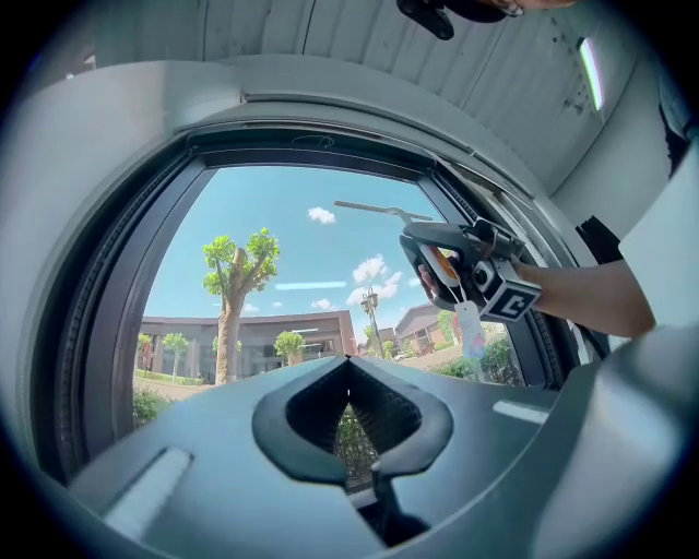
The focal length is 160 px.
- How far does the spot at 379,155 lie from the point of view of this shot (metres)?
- 0.432 metres.
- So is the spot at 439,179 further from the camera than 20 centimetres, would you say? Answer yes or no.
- Yes.
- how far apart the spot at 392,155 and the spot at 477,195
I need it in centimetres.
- 28.8 centimetres.
